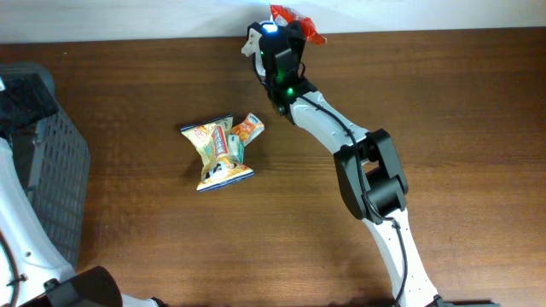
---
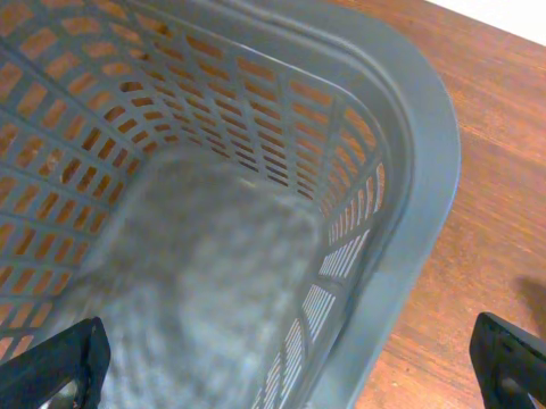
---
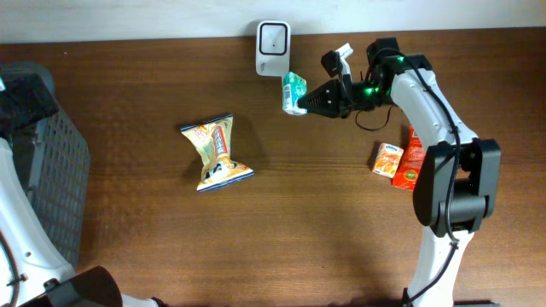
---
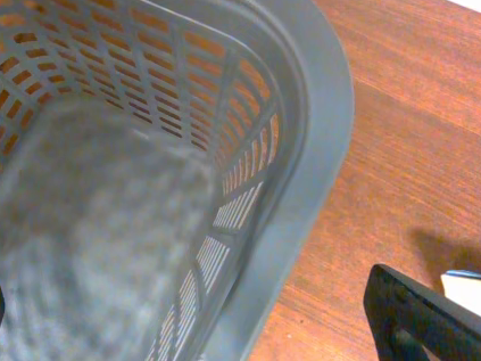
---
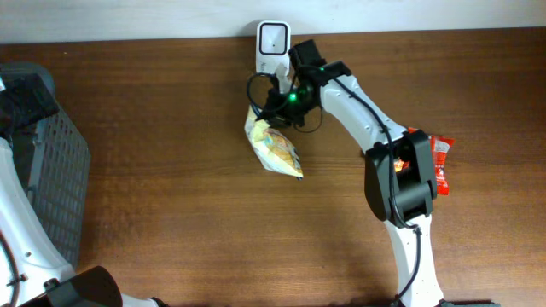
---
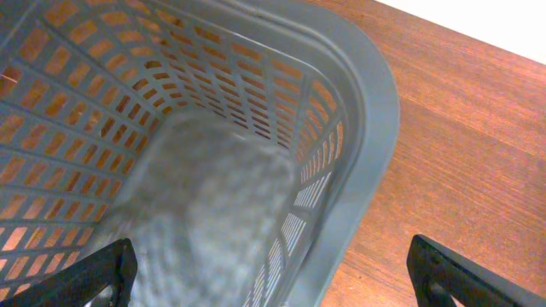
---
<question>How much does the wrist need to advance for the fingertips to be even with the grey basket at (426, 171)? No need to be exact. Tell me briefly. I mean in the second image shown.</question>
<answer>Something like 6 centimeters.</answer>
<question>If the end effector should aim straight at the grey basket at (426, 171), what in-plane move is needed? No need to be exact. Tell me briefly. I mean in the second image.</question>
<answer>The move is 5 centimeters right and 2 centimeters up.</answer>
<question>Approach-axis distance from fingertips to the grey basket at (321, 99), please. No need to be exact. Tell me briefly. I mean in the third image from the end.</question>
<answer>About 7 centimeters.</answer>
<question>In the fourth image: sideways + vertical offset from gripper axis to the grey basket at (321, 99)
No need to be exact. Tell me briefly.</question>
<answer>Jog 5 centimeters right and 3 centimeters up.</answer>
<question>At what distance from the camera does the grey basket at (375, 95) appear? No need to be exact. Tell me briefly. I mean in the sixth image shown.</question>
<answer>Roughly 14 centimeters.</answer>
